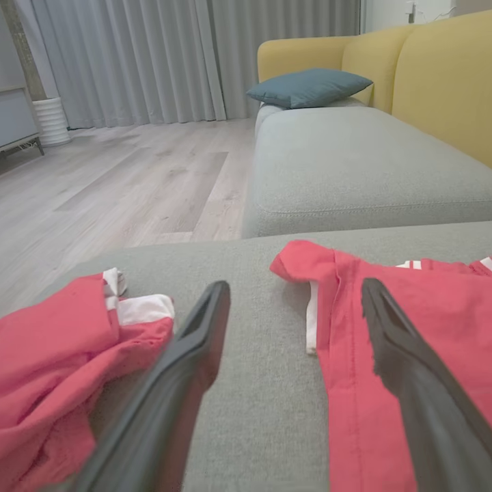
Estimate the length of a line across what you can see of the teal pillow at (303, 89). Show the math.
True span: about 55.9 cm
Opposite edges: (256, 99), (364, 78)
Span in pixels = sqrt((364 - 256)^2 + (99 - 78)^2) = 110 px
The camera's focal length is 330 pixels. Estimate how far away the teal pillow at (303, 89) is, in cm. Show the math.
Distance = focal length * true span / span in pixels = 330 * 55.9 / 110 = 167.7 cm
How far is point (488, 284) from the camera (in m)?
0.252
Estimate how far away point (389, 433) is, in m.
0.180
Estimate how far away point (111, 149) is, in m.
2.582
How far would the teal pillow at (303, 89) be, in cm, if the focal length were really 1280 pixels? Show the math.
Distance = focal length * true span / span in pixels = 1280 * 55.9 / 110 = 650.5 cm
